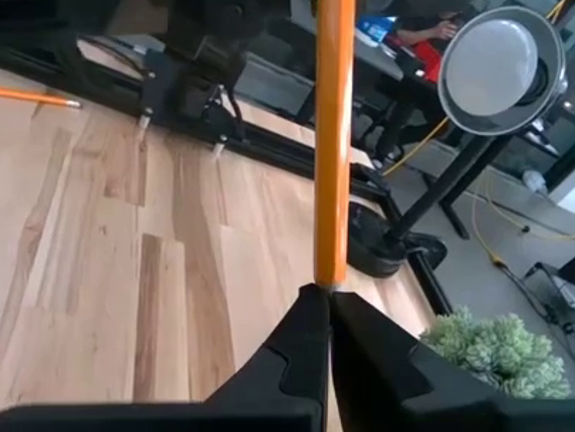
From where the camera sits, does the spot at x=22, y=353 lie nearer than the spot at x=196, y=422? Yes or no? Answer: no
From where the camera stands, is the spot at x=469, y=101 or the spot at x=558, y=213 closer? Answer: the spot at x=469, y=101
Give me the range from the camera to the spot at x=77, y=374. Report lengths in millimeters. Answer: 327 millimetres
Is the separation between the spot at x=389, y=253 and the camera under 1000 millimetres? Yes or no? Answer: yes
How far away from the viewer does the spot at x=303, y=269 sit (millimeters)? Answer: 561 millimetres
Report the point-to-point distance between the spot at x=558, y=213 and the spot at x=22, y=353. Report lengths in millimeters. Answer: 4978 millimetres
